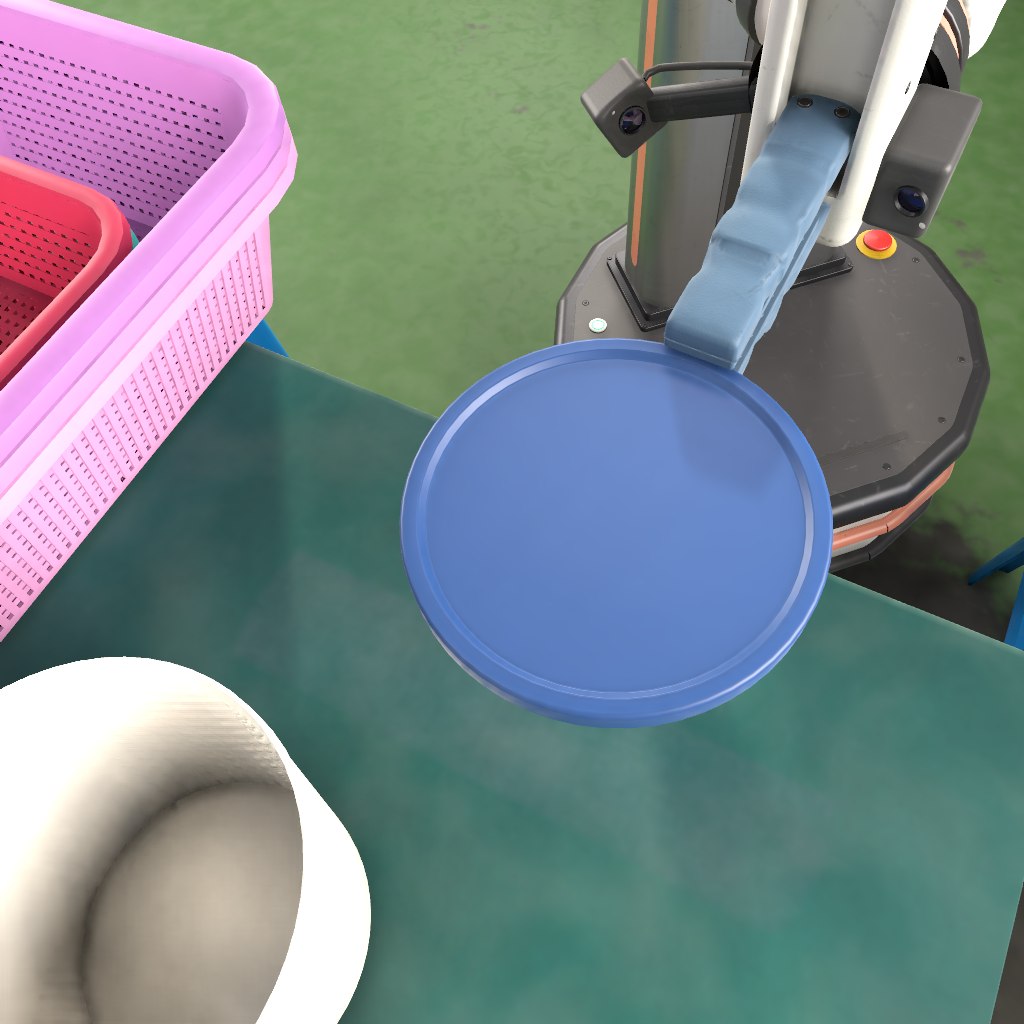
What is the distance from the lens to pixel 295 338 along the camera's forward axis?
1.398 meters

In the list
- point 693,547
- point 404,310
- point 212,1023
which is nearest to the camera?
point 693,547

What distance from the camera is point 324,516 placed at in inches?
14.49

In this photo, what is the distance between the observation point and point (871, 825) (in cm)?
29.7

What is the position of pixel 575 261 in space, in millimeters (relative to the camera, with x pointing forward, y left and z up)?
(1439, -102, 401)

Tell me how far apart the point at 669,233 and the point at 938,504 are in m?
0.546

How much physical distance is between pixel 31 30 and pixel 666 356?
320mm

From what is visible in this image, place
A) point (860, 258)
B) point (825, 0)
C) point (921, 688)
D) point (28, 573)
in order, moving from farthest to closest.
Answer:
point (860, 258) → point (28, 573) → point (921, 688) → point (825, 0)

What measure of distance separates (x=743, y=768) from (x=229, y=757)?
6.79 inches

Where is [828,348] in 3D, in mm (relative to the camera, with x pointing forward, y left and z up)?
(1024, -361, 186)

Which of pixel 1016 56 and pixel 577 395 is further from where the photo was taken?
pixel 1016 56

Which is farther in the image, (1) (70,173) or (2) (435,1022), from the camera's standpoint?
(1) (70,173)

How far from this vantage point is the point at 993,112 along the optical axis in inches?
60.89

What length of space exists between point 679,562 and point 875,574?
39.59 inches

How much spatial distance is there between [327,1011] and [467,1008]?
0.049m

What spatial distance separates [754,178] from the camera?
0.892 feet

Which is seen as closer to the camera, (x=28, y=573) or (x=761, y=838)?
(x=761, y=838)

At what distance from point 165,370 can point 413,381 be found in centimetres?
99.4

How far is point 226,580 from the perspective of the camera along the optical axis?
0.357m

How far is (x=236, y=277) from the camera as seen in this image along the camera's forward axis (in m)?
0.374

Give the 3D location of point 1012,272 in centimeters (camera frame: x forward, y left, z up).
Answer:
(137.2, -76.5, 36.6)

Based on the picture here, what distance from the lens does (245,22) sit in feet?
5.940

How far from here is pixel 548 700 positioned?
21.8 centimetres
